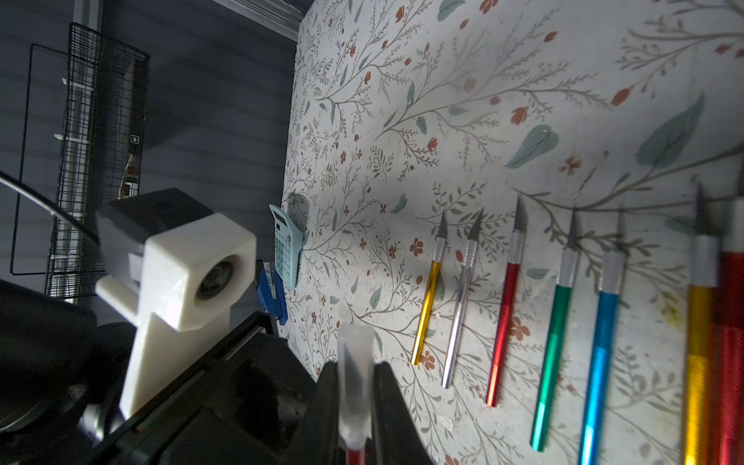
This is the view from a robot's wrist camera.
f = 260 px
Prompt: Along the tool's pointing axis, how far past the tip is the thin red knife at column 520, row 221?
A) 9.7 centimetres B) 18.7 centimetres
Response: A

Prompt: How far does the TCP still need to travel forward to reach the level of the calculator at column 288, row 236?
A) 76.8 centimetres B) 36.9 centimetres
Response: B

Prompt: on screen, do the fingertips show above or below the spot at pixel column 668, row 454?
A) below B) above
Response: B

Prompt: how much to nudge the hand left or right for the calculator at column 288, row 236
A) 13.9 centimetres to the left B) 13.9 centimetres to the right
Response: A

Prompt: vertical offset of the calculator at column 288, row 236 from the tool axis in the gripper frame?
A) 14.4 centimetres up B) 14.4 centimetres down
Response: B

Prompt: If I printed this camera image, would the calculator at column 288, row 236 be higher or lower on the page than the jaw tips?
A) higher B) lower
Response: A

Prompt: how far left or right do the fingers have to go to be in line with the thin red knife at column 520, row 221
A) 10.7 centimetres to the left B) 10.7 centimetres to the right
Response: B

